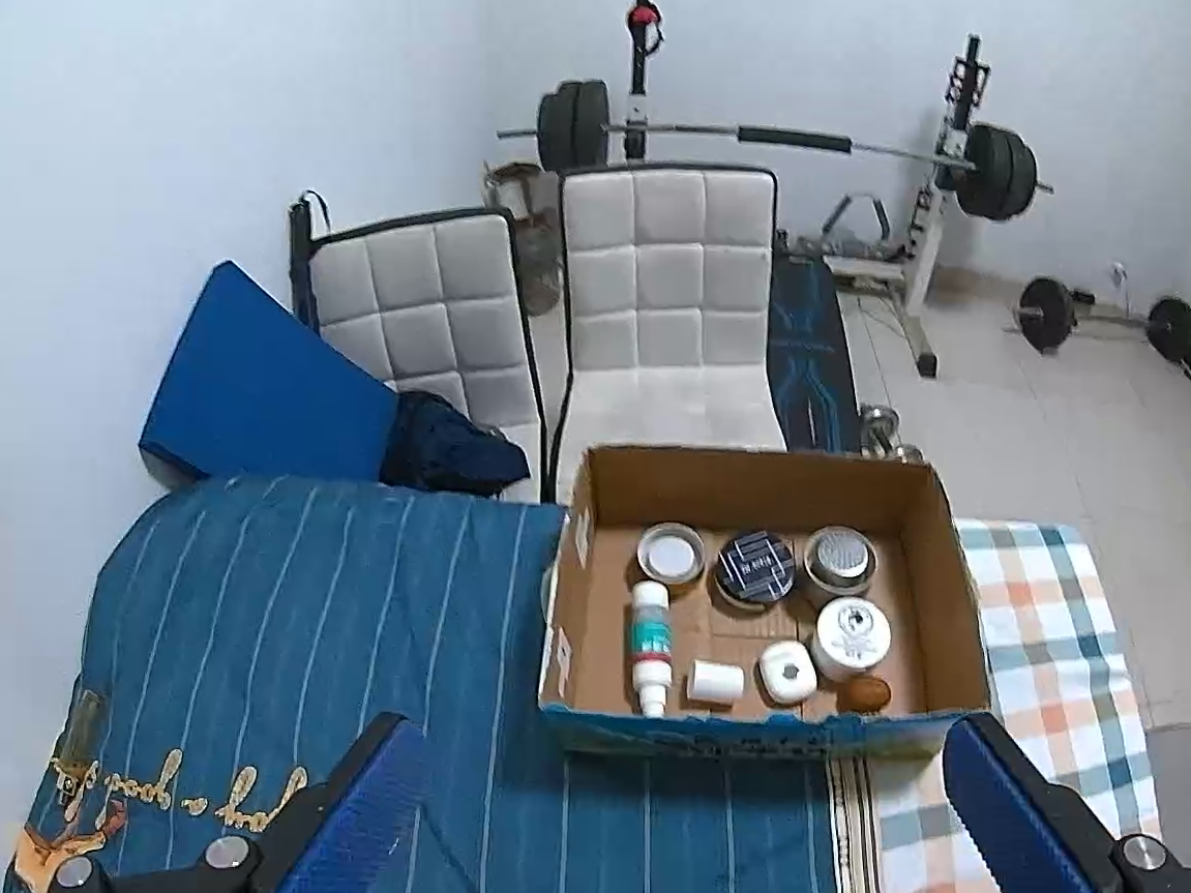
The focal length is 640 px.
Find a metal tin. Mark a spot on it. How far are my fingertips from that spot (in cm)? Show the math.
Where the fingertips would meet: at (679, 697), depth: about 13.1 cm
Metal tin: at (840, 563), depth: about 55.4 cm
Forward = object depth - fingertip depth = 55.4 - 13.1 = 42.3 cm
Right of the fingertips: about 14.3 cm
Down from the fingertips: about -0.7 cm
Straight-line distance = sqrt(forward^2 + right^2 + down^2) = sqrt(42.3^2 + 14.3^2 + (-0.7)^2) = 44.7 cm
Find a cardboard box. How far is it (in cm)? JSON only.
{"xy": [627, 488], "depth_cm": 60.3}
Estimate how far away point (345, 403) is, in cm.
89.9
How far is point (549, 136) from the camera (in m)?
1.46
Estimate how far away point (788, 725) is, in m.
0.42
